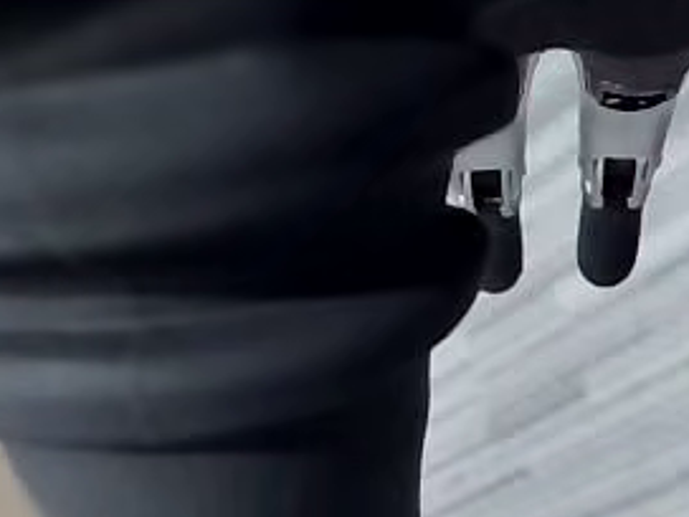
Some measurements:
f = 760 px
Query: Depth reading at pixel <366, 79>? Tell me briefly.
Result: Approximately 5.2 centimeters.
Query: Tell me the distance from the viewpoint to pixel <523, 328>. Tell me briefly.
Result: It's about 81.0 centimeters away.
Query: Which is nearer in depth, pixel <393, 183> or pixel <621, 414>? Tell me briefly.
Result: pixel <393, 183>
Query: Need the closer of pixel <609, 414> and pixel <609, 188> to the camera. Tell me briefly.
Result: Pixel <609, 188> is closer to the camera.
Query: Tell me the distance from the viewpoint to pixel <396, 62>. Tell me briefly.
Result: I'd say 5.4 centimeters.
